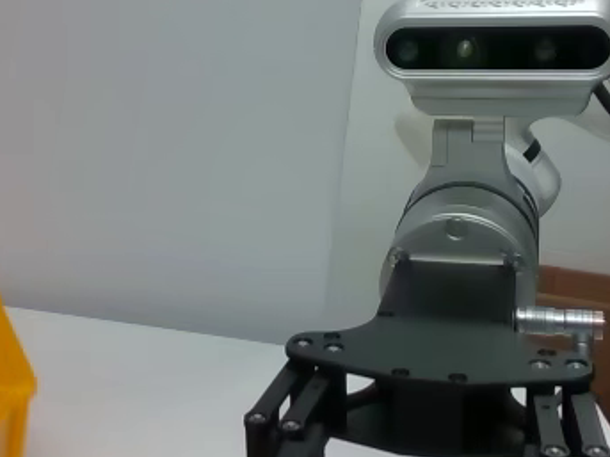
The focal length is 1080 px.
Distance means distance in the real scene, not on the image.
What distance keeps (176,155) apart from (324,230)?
5.07 inches

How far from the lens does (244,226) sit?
0.845 m

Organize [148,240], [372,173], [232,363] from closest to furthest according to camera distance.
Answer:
[232,363] < [148,240] < [372,173]

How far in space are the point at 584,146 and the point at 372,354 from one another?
256.7 centimetres

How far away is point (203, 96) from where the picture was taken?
82.8 centimetres

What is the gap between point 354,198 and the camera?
2.807 metres

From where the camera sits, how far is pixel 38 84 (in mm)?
830

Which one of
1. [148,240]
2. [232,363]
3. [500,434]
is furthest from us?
[148,240]

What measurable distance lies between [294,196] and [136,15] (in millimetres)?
186

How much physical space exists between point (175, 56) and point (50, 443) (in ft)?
1.116

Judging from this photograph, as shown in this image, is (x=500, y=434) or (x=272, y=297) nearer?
(x=500, y=434)

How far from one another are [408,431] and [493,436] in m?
0.027

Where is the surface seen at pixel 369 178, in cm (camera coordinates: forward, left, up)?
(279.7, -16.5, 12.9)

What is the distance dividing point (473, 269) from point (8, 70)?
1.765 feet

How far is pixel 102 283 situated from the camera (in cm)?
85.8

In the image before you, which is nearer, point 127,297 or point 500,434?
point 500,434

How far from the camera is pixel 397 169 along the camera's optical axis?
2794mm

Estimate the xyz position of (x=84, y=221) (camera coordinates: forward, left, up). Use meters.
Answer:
(0.849, 0.174, 0.005)

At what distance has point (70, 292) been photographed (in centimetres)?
86.0

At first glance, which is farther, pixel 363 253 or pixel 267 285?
pixel 363 253

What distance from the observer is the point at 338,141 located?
0.832 meters

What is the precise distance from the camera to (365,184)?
2.800 metres

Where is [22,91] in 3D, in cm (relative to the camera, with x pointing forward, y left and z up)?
(83.1, 22.0, 10.7)
